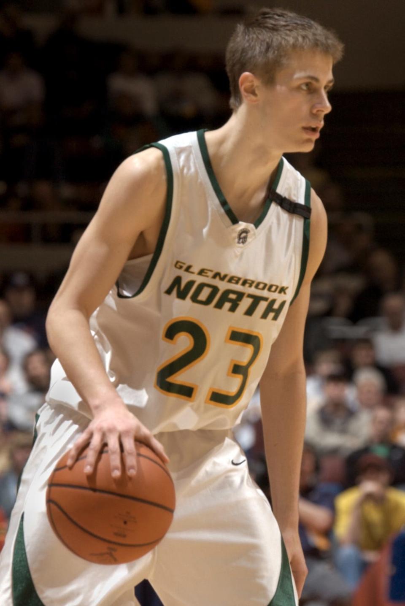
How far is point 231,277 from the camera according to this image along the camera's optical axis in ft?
17.5

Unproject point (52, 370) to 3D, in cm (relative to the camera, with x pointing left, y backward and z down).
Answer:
(45, -565, 20)

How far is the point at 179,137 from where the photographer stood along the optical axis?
17.7ft

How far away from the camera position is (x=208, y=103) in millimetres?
24677

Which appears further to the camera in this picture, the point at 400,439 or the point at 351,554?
the point at 400,439

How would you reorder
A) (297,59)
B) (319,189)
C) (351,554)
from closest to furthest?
1. (297,59)
2. (351,554)
3. (319,189)

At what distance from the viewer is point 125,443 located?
4.37 metres

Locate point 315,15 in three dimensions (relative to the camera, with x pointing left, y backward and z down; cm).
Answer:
(-160, -2679, -407)

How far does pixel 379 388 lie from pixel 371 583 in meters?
5.48

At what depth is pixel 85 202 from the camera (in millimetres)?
21650

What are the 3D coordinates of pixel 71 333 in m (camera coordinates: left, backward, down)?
(0.34, -4.82, 0.08)

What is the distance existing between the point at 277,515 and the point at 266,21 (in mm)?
1553

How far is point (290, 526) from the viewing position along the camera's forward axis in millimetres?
5836

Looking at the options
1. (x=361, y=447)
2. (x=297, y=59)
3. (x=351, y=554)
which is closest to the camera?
(x=297, y=59)

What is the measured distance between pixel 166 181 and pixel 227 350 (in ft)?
1.74

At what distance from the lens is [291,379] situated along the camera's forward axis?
5.83 m

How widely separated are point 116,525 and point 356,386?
11.7m

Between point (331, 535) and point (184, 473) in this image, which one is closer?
point (184, 473)

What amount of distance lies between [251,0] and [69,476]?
2434 centimetres

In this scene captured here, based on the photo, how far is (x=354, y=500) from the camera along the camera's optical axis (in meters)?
12.3

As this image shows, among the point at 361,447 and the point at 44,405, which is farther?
the point at 361,447

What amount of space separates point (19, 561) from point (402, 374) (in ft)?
40.8

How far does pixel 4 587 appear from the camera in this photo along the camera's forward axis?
5.11 metres
